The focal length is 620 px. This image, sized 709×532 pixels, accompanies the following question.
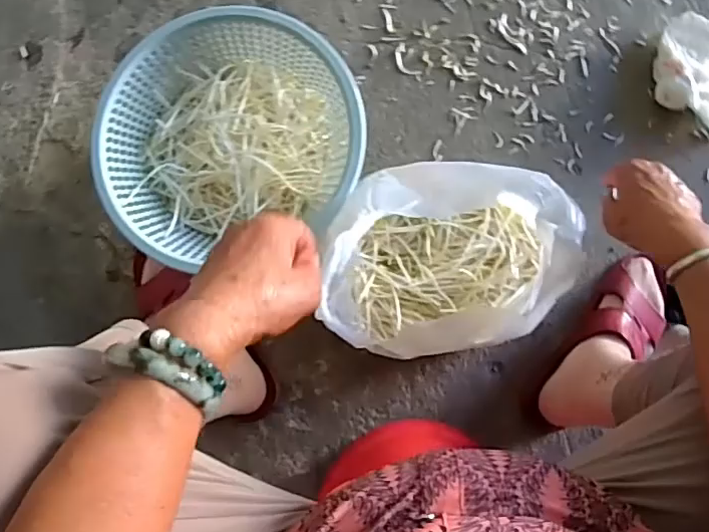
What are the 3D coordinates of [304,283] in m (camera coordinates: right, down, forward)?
(-0.031, 0.011, 0.380)

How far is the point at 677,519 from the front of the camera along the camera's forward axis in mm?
359

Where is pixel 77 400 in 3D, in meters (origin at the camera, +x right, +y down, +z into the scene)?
(-0.169, 0.080, 0.345)

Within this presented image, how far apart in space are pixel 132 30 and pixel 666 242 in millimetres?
673

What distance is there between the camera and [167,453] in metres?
0.305

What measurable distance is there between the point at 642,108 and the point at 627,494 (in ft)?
1.816

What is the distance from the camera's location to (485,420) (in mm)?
740

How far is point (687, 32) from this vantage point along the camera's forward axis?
70.8 cm

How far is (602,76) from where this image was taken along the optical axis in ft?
2.416

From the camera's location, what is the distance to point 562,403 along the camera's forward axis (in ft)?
2.160

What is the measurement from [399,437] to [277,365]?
0.549 feet

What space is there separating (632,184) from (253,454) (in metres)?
0.529

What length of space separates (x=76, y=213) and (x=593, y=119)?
669 mm

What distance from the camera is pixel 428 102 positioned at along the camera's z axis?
0.725 meters

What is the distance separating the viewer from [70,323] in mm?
727

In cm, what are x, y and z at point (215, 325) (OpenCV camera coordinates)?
(-7.7, 3.3, 33.4)

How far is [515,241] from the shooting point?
66.7 centimetres
